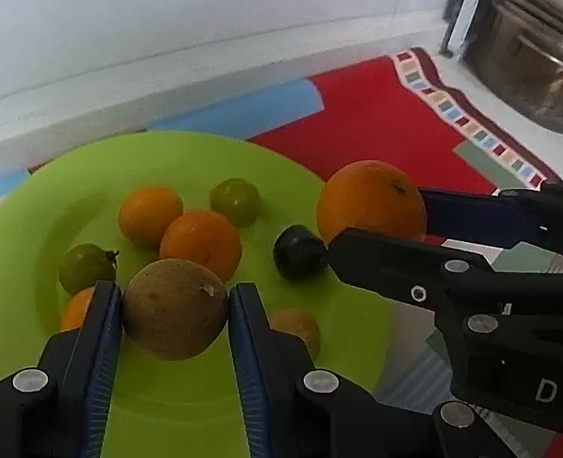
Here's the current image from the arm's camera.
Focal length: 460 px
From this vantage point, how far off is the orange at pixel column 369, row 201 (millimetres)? about 151 millimetres
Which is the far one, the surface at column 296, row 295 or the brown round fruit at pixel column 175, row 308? the surface at column 296, row 295
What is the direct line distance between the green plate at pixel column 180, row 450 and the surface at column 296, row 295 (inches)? about 4.1 inches
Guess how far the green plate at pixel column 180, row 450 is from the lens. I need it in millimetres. about 170 millimetres
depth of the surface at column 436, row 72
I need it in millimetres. about 484 millimetres
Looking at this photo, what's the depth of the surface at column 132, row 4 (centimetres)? about 23.9 centimetres
